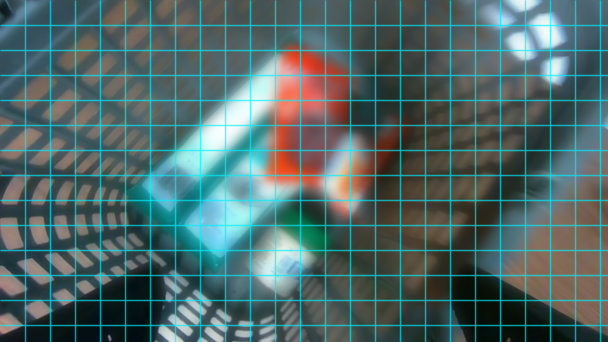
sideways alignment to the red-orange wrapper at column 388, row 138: 4.4 inches right
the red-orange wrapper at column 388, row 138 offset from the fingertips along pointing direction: 12.8 inches
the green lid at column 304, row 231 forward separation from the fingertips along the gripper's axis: 8.1 inches
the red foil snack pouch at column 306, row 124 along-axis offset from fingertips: 11.2 inches
